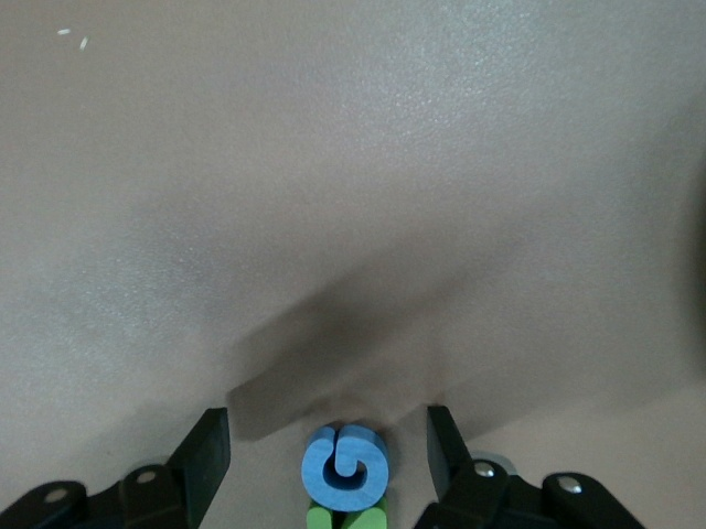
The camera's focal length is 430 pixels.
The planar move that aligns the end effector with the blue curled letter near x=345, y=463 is 0.7 centimetres right and 0.9 centimetres down.
